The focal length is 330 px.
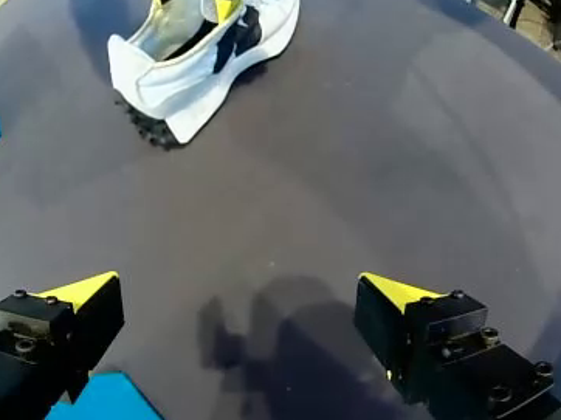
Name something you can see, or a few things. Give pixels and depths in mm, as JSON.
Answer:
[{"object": "white sneaker", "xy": [199, 55], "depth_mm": 266}]

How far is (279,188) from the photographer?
11.77 inches

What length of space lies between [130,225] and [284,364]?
0.19 meters

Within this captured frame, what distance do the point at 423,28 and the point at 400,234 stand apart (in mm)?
278

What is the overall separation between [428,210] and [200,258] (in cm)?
20.8

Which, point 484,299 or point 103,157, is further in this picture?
point 103,157

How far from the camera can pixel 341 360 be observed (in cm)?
24.3

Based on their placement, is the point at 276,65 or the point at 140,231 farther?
the point at 276,65

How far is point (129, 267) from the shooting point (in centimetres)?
28.3

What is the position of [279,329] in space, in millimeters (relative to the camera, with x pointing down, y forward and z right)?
(98, 256, 1)

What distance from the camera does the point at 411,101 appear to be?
0.32 meters

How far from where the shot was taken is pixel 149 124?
305 mm

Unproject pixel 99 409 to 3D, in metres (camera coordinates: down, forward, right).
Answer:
(0.193, 0.227, -0.153)

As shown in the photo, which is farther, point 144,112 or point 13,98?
point 13,98

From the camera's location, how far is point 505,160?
0.28 m

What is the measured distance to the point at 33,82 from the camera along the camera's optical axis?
1.309 feet

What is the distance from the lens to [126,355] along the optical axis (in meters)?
0.25

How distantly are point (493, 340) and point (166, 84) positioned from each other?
289mm
